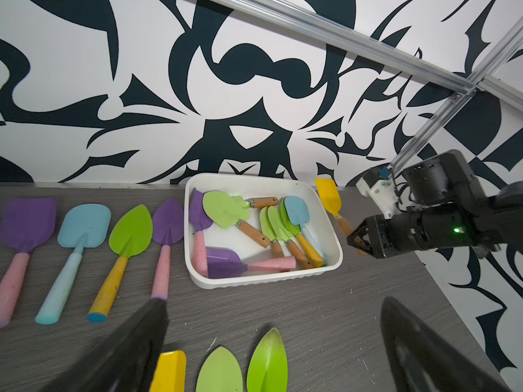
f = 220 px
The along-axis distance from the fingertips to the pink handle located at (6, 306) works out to 0.139m.
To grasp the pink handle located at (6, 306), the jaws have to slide left.
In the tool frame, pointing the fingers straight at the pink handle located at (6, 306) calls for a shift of 0.359m left and 0.184m down.
